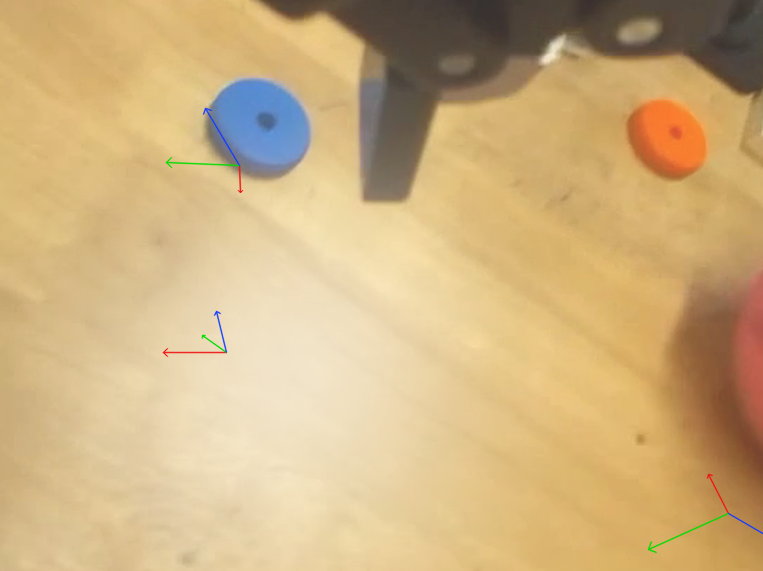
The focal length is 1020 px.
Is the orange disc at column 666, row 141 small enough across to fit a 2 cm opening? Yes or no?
No.
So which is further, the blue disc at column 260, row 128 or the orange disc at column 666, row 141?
orange disc
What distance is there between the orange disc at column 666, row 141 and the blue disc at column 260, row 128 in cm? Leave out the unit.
19.9
